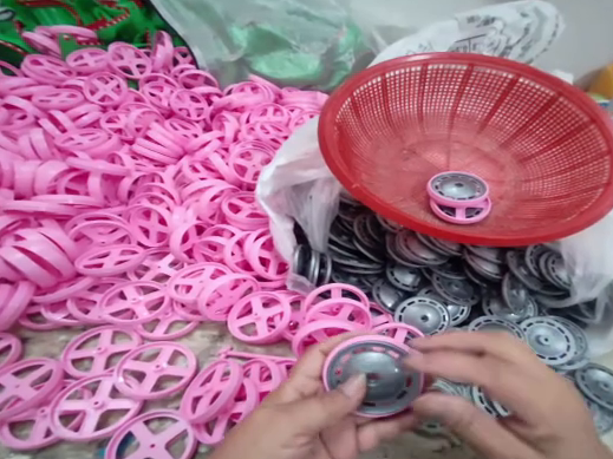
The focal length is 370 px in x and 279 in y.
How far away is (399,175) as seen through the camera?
0.42 metres

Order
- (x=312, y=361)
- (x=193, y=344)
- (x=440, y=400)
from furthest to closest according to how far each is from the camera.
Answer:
(x=193, y=344)
(x=312, y=361)
(x=440, y=400)

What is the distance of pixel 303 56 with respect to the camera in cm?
71.9

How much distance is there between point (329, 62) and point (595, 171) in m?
0.60

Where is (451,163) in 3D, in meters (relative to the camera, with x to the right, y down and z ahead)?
(0.177, -0.107, 0.427)

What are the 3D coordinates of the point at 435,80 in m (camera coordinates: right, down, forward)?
(0.149, -0.227, 0.410)

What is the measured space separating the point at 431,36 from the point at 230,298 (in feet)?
1.99

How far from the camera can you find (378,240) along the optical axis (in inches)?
15.73

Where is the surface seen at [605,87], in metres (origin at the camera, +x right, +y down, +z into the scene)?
(0.764, -0.486, 0.849)

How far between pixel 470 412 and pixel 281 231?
0.27 metres

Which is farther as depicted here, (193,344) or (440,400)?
(193,344)

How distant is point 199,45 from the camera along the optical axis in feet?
2.28

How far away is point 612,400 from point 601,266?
0.17 m

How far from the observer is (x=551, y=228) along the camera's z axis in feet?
0.92

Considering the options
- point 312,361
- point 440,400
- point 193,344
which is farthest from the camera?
point 193,344

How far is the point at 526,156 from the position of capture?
407mm

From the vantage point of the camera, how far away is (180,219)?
0.44 metres

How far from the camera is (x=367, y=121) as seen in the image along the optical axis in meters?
0.41

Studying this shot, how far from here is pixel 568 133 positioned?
36.7 centimetres

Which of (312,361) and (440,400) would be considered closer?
(440,400)

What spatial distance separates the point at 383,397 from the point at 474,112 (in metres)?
0.42

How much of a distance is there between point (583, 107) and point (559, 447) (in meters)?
0.40
